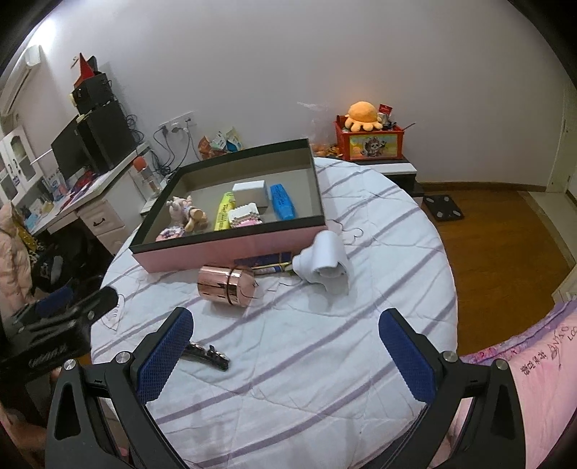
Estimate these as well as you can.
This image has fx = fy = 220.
What length does the rose-gold canister have?
(A) 6.5 cm (B) 10.4 cm
A
Judging by the image, how wide do you think the rose-gold canister is?
(A) 3.8 cm (B) 7.7 cm
A
